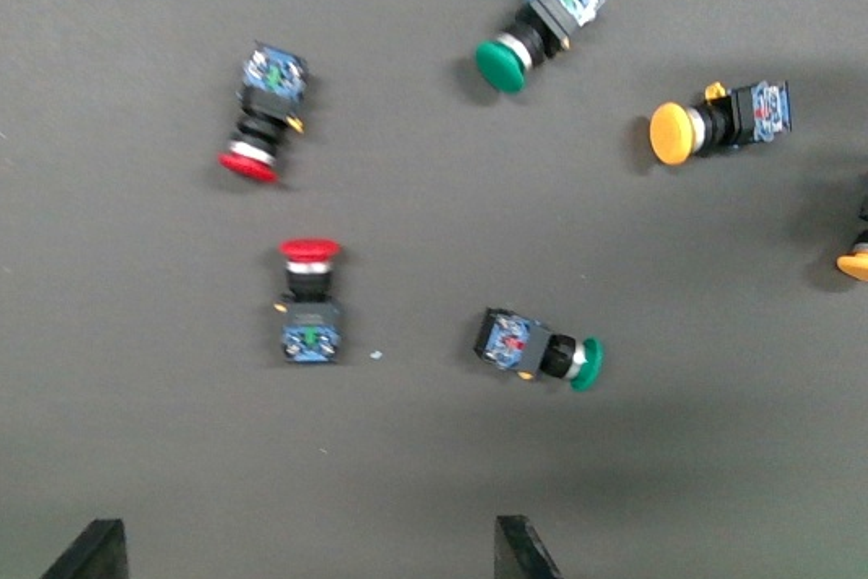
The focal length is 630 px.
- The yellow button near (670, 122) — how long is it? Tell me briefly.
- Roughly 1.5in.
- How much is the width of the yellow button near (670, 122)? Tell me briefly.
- Around 1.1in, I'd say.
